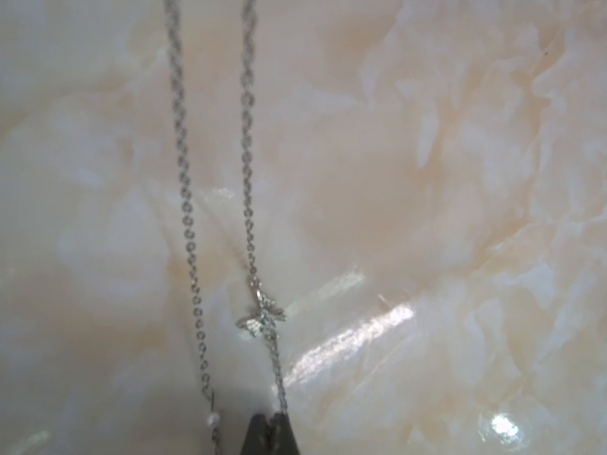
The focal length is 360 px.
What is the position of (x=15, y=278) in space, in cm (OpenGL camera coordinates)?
(-6.8, -1.1, -7.8)

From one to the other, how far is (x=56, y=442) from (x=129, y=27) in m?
0.098

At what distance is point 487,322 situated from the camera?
12.6 cm

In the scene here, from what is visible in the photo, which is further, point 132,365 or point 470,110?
point 470,110

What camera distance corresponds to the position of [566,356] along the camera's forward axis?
13.8 cm

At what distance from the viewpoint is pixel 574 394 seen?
139 millimetres

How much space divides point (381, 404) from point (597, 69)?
14.4cm

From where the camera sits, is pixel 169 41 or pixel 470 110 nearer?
pixel 169 41

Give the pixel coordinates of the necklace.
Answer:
(261, 317)

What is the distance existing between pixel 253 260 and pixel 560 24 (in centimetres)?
14.2

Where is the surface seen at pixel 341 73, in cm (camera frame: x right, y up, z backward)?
(1.1, 4.4, -11.0)

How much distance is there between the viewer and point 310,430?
10.2 centimetres

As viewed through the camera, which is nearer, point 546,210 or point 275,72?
point 275,72

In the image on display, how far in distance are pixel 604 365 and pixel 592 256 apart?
39mm

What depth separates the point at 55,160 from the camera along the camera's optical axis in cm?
8.2

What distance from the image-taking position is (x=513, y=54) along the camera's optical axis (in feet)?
0.441

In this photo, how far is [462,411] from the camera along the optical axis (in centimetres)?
12.1

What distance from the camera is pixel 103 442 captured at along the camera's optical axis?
8.3 centimetres
